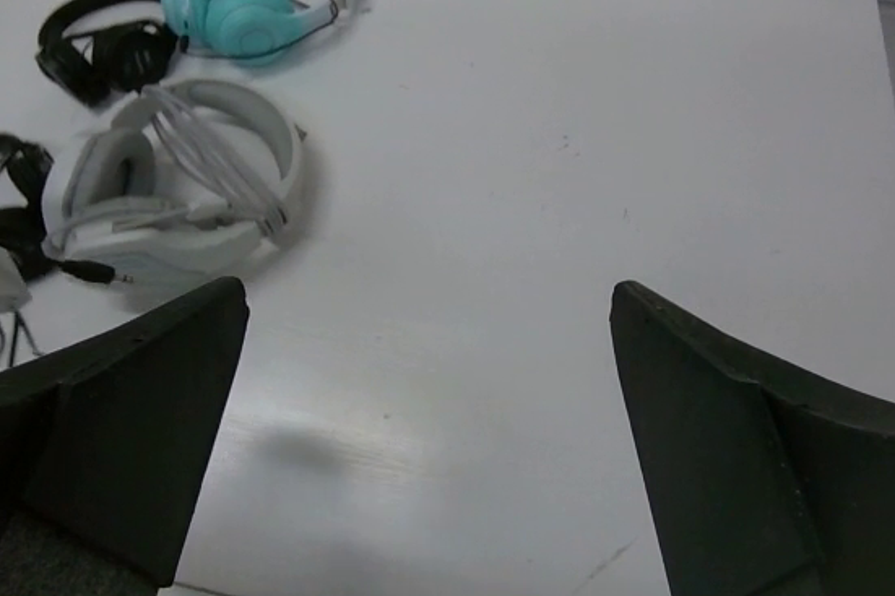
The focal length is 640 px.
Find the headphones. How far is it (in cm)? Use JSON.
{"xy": [134, 51], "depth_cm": 62.5}
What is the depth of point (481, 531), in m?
0.439
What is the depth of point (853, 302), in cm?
49.4
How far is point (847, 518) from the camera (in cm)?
6.1
